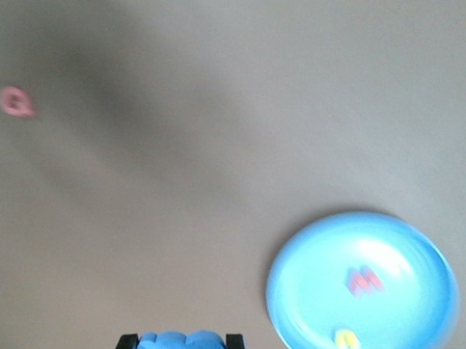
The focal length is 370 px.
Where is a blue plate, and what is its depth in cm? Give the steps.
Location: (362, 290)
Endpoints: (289, 345), (435, 247)
Apparent size = √((435 − 289)² + (345 − 247)²) = 176 px
True size ≈ 19.6 cm
Distance = focal length × true size ÷ apparent size = 370 × 19.6 ÷ 176 = 41.2 cm
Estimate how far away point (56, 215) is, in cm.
47.8
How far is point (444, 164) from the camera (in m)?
0.387
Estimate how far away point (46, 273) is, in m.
0.503
